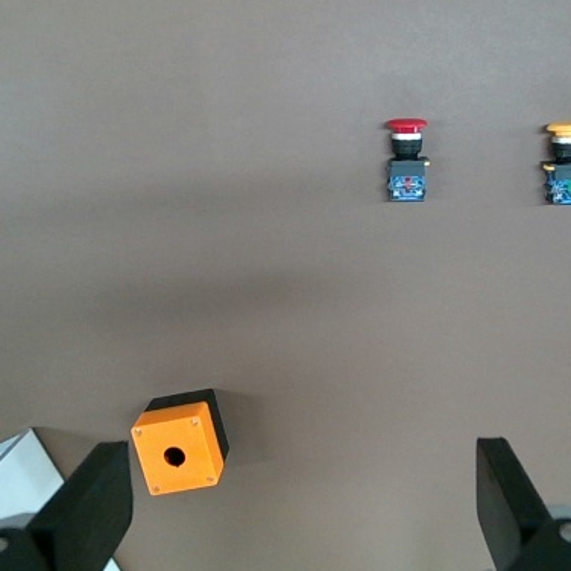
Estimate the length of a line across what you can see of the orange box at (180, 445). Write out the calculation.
True size ≈ 9.8 cm
Edges: (172, 395), (188, 489)
Size in pixels = √((188 − 172)² + (489 − 395)²) = 95 px
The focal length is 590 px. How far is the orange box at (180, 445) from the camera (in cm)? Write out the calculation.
Depth = focal length × true size ÷ size in pixels = 590 × 9.8 ÷ 95 = 60.9 cm
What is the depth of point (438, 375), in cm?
63.0
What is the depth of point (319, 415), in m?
0.641
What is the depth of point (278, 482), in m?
0.659
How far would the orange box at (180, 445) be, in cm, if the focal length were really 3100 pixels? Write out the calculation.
Depth = focal length × true size ÷ size in pixels = 3100 × 9.8 ÷ 95 = 319.8 cm
